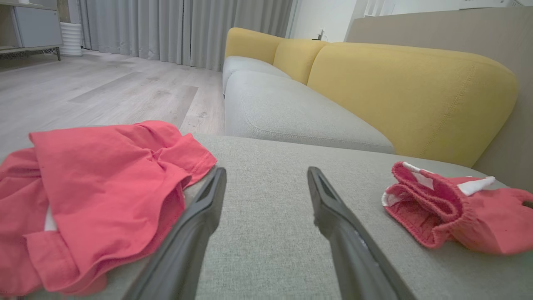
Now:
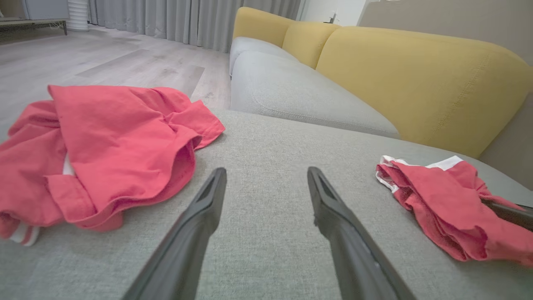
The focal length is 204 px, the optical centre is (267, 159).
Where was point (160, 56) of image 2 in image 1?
[154, 78]
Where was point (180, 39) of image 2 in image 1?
[174, 60]
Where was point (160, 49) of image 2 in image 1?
[153, 71]
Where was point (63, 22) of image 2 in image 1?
[56, 48]
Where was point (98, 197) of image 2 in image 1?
[81, 256]
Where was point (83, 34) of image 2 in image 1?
[77, 59]
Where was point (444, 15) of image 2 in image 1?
[427, 28]
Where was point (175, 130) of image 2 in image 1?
[164, 168]
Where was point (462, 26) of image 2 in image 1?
[445, 38]
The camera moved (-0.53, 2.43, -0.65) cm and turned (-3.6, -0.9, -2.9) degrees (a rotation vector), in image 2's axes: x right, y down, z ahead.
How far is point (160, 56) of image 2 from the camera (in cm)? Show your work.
Match in image 1: (154, 78)
Lens distortion: small
Without the rotation = (154, 78) rotated by (3.6, 0.9, 2.9) degrees = (160, 58)
Shift in y = 58 - 56 = 2 px, too small to triangulate
Depth by eye: about 209.6 cm
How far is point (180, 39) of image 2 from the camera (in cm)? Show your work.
Match in image 1: (174, 60)
Lens distortion: small
Without the rotation = (174, 60) rotated by (3.6, 0.9, 2.9) degrees = (180, 40)
Shift in y = 40 - 39 = 1 px, too small to triangulate
Depth by eye: about 312.3 cm
